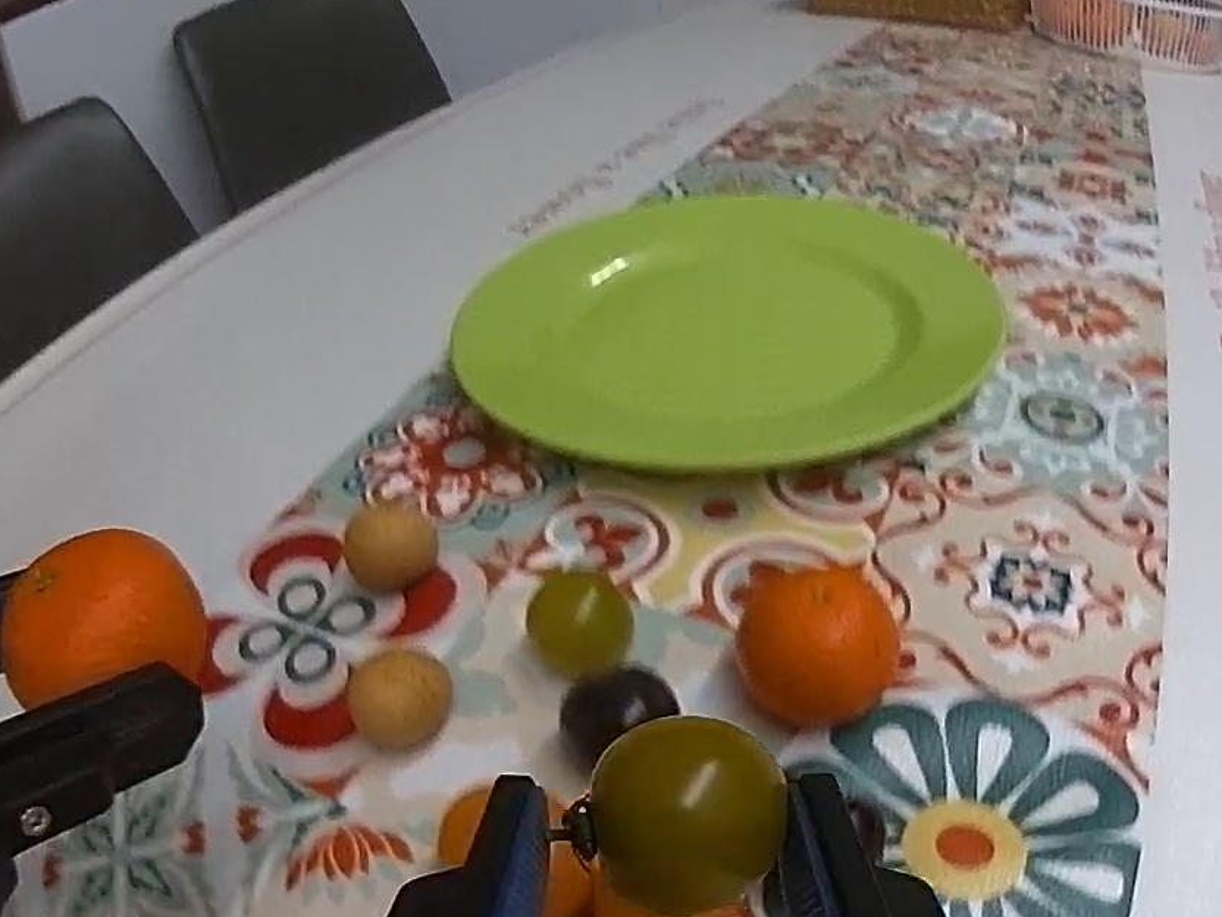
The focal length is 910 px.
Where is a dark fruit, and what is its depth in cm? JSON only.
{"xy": [605, 707], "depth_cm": 20.9}
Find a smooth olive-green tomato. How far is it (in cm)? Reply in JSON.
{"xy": [688, 792], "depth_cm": 11.5}
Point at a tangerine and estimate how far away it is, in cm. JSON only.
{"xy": [107, 600], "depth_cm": 12.7}
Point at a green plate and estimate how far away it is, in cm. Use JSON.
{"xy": [727, 328], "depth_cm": 36.0}
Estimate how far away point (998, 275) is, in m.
0.393
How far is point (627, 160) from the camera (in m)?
0.552
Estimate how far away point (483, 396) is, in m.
0.313
